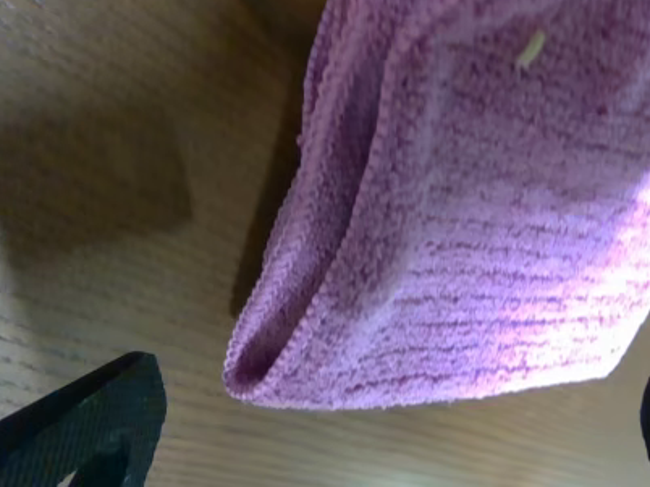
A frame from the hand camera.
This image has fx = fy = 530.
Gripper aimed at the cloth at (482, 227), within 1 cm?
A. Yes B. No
B
